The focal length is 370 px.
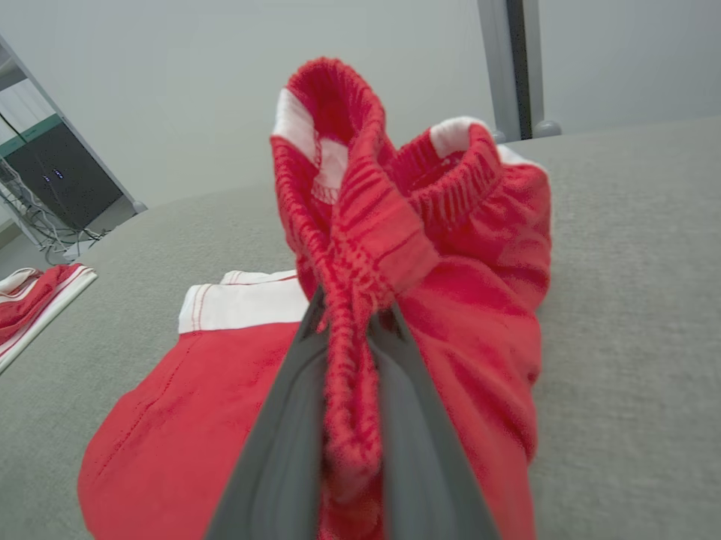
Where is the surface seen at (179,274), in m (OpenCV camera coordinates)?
(-0.169, 0.004, 0.340)

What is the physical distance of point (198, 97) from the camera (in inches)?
28.73

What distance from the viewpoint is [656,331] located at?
147 millimetres

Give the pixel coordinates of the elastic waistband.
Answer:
(359, 226)

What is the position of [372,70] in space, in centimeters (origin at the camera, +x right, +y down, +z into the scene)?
(1.9, -32.6, 59.1)

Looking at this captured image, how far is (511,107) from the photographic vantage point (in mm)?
568

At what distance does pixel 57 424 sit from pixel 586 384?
0.31 meters

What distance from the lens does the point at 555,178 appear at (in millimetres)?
251

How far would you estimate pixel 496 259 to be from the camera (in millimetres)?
141

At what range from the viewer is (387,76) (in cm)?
59.3

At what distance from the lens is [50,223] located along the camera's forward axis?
1634 mm

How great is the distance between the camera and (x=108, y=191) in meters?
1.76

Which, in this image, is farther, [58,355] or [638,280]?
[58,355]

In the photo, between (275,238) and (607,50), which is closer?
(275,238)

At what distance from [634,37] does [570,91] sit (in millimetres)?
94

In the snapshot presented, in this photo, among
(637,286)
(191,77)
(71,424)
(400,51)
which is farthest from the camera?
(191,77)

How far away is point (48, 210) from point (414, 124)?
1.78 metres

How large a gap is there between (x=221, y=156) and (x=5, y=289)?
0.53m
